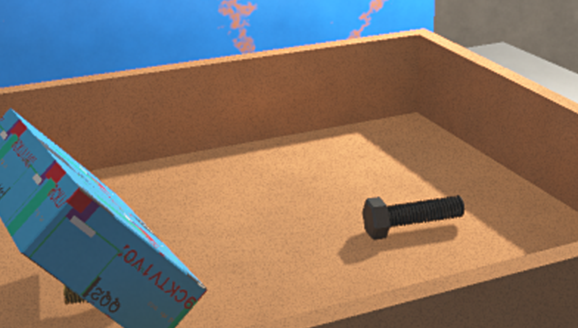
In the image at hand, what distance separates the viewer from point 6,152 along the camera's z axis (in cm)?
60.5

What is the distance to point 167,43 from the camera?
115.1 centimetres

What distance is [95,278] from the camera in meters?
0.513

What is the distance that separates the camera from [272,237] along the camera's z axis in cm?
72.3

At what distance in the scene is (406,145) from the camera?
0.870m

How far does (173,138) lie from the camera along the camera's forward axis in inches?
33.56

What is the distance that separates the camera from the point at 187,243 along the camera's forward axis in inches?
28.26

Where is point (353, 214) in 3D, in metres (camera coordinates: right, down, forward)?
(0.046, 0.036, 0.752)

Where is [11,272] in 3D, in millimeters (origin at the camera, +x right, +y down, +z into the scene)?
(-176, 69, 686)

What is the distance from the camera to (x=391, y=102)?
92.6 centimetres

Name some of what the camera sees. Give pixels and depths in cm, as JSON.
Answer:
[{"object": "box", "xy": [83, 231], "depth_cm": 50.5}, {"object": "bolt", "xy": [407, 213], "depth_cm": 71.7}]
